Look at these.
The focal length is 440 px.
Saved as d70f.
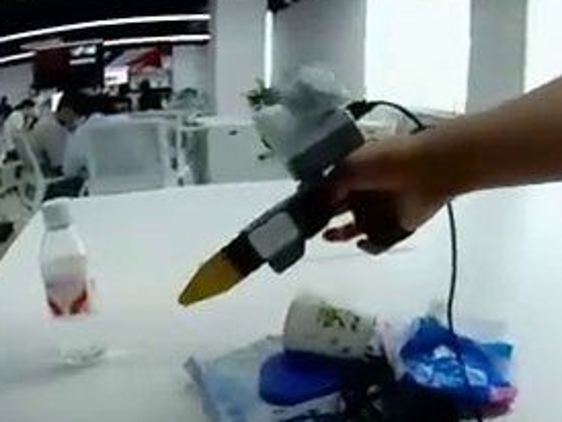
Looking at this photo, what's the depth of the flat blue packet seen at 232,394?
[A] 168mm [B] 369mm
B
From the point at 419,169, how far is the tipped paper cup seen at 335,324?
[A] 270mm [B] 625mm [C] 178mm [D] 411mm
C
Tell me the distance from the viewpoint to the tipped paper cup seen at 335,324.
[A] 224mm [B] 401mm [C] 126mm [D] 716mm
B
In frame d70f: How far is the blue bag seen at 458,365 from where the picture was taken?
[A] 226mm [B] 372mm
B
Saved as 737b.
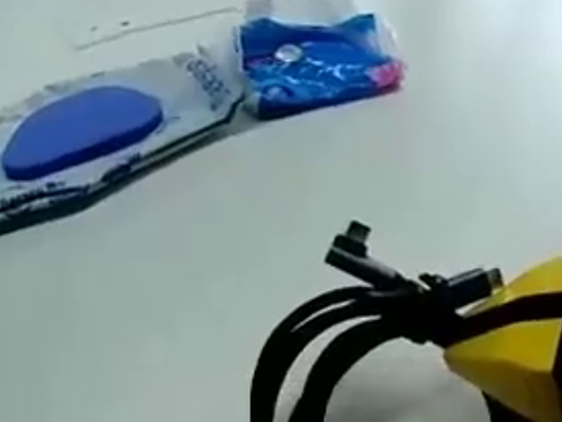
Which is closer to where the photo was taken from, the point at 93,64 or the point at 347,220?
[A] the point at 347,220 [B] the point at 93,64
A
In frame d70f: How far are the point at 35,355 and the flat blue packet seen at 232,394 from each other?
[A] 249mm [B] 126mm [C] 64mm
A
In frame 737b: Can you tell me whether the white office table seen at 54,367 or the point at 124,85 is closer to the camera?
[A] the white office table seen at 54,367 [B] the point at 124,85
A
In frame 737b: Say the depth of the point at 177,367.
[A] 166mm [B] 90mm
A
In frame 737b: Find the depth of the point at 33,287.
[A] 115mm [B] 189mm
B
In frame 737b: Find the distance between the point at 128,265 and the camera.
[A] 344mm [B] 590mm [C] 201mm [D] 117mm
C
